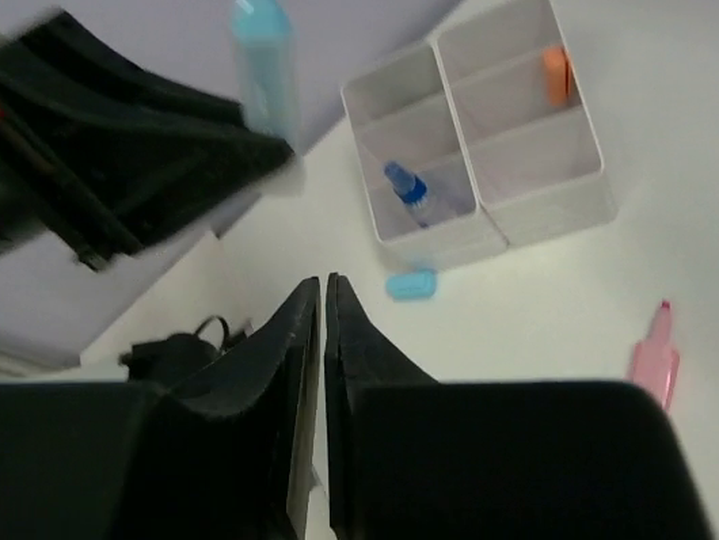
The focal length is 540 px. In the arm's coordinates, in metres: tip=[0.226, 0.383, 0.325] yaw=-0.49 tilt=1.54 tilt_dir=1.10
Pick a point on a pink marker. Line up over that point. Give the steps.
Pink marker: pixel (655, 356)
Going straight down, the gripper lands at: (585, 485)
Offset right in the image ≈ 0.068 m
Offset up in the image ≈ 0.069 m
Image right, in the arm's axes = (cos(yaw), sin(yaw)) = (cos(-0.49), sin(-0.49)) = (0.882, -0.471)
Image up, in the arm's axes = (-sin(yaw), cos(yaw)) = (0.471, 0.882)
Move = offset right · image right + offset up · image up = 0.068 · (0.882, -0.471) + 0.069 · (0.471, 0.882) = (0.092, 0.029) m
Goal = tip + move = (0.226, 0.383) + (0.092, 0.029) = (0.318, 0.412) m
Length of the move = √(0.092² + 0.029²) = 0.096 m
Lined up already (within 0.02 m)? 0.096 ≥ 0.02, so no
